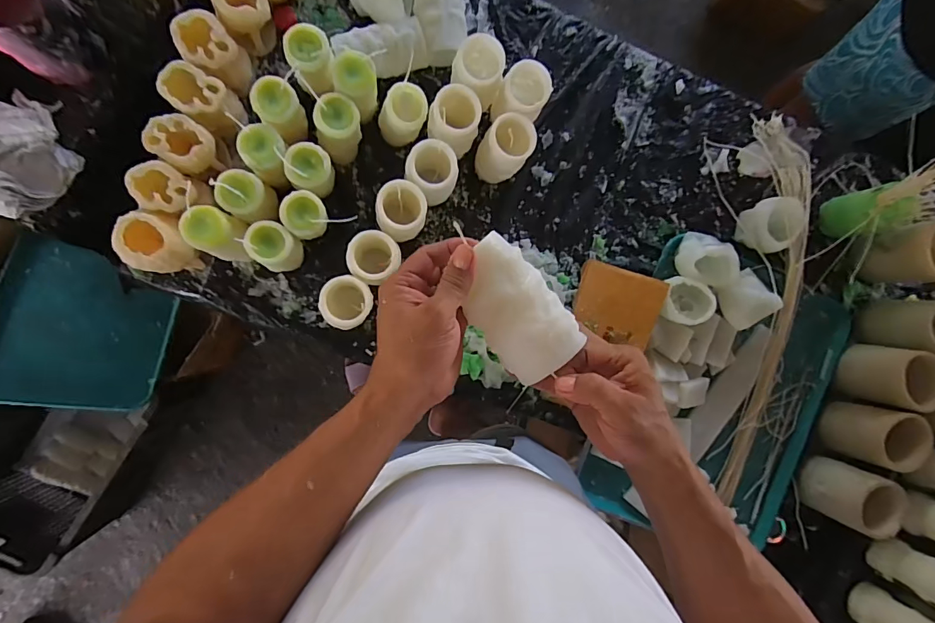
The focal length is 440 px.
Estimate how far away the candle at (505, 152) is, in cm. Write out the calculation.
Endpoints: (526, 117), (481, 180)
Physical span ~ 10.7 cm
Apparent span = sqrt((526 - 481)**2 + (180 - 117)**2) = 77 px
Distance = focal length * physical span / apparent span = 440 * 10.7 / 77 = 61.1 cm
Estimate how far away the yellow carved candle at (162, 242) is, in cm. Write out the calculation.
Endpoints: (110, 238), (199, 255)
Physical span ~ 11.6 cm
Apparent span = sqrt((199 - 110)**2 + (255 - 238)**2) = 91 px
Distance = focal length * physical span / apparent span = 440 * 11.6 / 91 = 56.1 cm
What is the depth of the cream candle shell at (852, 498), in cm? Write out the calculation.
Endpoints: (798, 478), (903, 518)
Physical span ~ 17.4 cm
Apparent span = sqrt((903 - 798)**2 + (518 - 478)**2) = 112 px
Distance = focal length * physical span / apparent span = 440 * 17.4 / 112 = 68.4 cm
